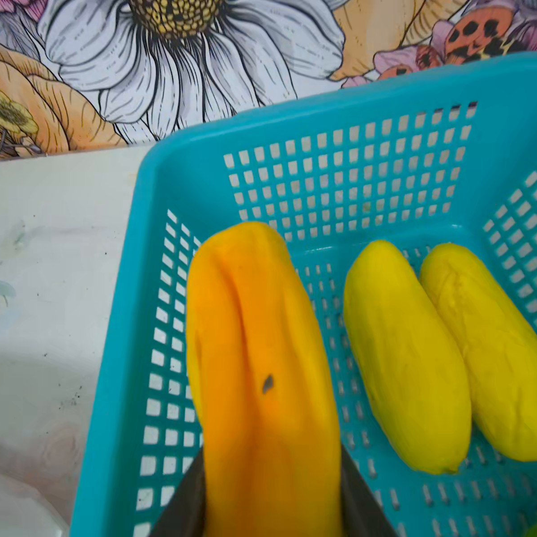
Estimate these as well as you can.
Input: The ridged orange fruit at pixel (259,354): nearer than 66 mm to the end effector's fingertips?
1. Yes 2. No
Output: 1
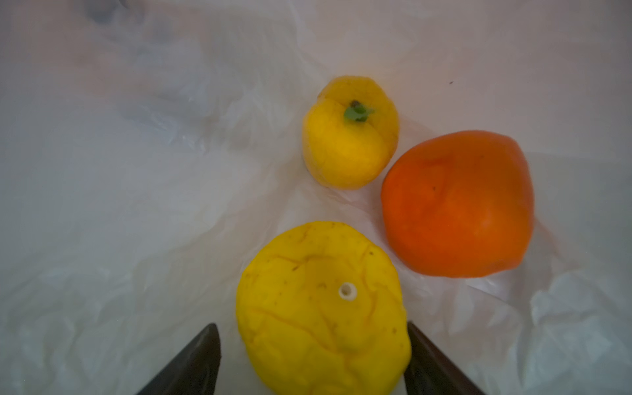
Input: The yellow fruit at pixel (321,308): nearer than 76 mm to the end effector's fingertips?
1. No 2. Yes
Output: 2
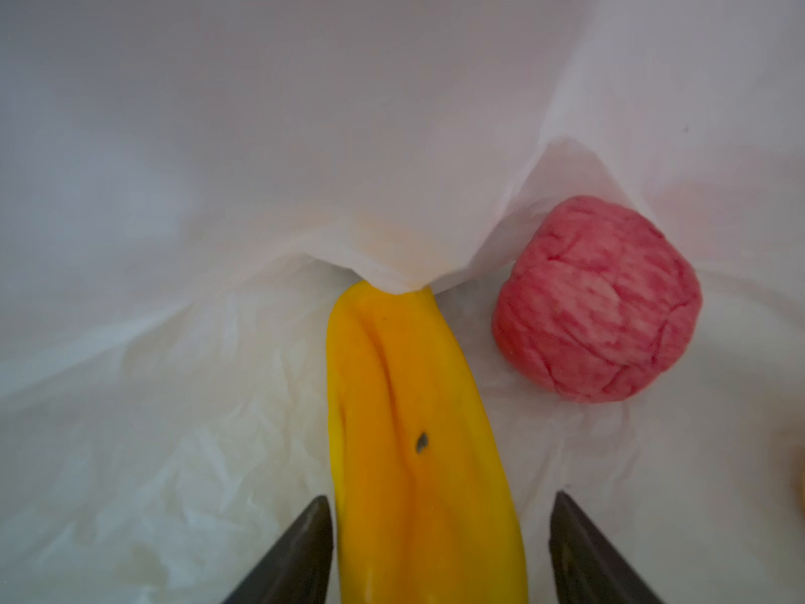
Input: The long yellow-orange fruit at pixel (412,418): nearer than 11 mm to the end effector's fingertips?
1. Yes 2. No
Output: 2
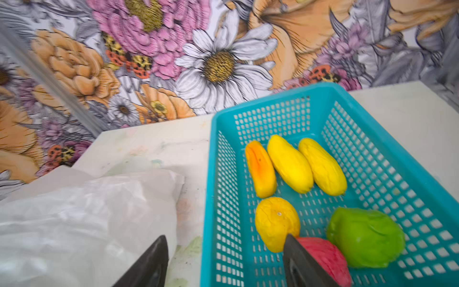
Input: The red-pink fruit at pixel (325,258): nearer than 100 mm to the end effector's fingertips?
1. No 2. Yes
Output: 1
